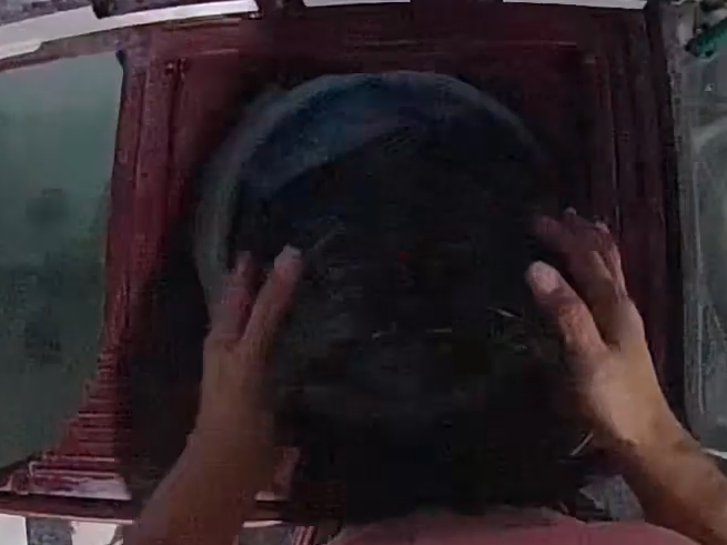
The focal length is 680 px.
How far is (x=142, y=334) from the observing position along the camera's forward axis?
0.489 m

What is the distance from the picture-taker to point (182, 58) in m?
0.521

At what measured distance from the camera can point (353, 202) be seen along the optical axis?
509 mm

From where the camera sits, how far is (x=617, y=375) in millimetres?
336

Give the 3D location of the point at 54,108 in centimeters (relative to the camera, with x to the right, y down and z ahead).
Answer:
(-44.2, -24.0, 88.4)

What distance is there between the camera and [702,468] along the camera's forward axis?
329mm

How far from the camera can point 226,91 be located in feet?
1.721

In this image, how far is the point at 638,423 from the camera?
333 millimetres

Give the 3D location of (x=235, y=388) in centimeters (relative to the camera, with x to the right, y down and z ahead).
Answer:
(-6.7, 6.0, 35.0)

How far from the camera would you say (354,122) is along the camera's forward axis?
1.748 ft

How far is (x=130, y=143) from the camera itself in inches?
19.92
